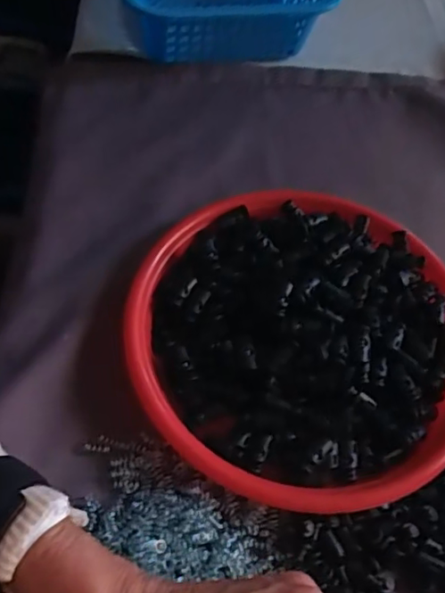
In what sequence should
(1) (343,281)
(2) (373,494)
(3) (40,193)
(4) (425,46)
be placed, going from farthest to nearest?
(4) (425,46) → (3) (40,193) → (1) (343,281) → (2) (373,494)

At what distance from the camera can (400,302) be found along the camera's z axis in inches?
17.10

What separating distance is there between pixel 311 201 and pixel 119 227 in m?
0.169

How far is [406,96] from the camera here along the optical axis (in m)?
0.594

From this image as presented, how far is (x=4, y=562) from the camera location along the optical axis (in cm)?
24.0

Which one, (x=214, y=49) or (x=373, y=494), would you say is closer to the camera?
(x=373, y=494)

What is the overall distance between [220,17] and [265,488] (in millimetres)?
427

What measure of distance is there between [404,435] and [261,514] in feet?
0.367

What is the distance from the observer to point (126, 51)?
2.011ft

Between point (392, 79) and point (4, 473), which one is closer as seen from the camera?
point (4, 473)

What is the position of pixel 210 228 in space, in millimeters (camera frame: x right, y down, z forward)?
(-10, -56, 467)

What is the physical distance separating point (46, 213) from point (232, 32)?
262mm

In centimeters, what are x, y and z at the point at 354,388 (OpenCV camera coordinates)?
(9.1, 6.3, 39.3)

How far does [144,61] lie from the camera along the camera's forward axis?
60.7cm

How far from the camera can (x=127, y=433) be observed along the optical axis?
0.388m

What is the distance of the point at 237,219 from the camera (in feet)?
1.553

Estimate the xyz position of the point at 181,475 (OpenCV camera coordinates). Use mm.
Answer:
(-27, 116, 371)

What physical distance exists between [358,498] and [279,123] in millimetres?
365

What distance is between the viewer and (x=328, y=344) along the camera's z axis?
0.405 meters

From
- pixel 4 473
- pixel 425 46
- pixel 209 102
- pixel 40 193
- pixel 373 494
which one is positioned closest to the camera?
pixel 4 473

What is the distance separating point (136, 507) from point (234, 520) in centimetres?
6.2

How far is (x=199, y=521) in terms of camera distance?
1.155 ft

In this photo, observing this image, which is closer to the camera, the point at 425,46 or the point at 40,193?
the point at 40,193
